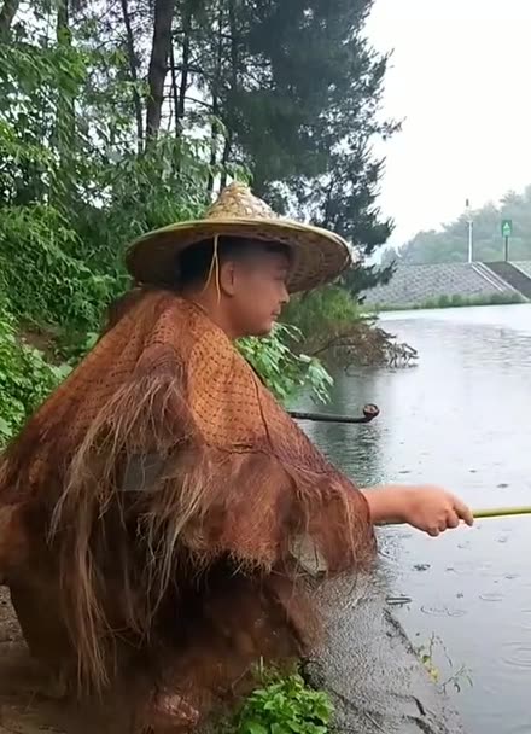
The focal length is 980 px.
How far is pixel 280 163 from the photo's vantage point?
8.05 metres

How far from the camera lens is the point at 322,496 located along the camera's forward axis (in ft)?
4.08

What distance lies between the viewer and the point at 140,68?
7914mm

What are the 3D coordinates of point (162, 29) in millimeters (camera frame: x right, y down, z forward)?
(-774, -2531, 7383)

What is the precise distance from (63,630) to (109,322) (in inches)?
17.5

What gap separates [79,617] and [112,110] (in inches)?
157

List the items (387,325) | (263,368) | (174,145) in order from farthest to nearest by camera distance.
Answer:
(387,325) > (174,145) > (263,368)

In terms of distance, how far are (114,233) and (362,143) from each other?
5162 mm

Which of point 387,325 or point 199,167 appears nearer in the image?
point 199,167

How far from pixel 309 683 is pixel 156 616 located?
2.29ft

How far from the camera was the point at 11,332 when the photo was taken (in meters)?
3.46

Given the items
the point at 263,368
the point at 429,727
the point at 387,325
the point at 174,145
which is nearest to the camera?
the point at 429,727

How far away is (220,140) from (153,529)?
477 cm

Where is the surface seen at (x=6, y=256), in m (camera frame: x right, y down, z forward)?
(-1.06, -0.45, 4.03)

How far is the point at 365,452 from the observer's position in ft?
15.9

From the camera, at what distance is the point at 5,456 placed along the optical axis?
4.83 ft

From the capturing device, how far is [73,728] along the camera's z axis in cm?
150

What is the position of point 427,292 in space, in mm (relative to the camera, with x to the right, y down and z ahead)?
(2303, -1053, 13961)

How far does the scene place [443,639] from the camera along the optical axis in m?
2.39

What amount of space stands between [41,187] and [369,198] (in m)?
5.80

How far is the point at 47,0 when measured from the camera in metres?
4.36

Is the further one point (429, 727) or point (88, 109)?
point (88, 109)

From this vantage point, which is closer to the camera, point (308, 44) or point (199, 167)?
point (199, 167)
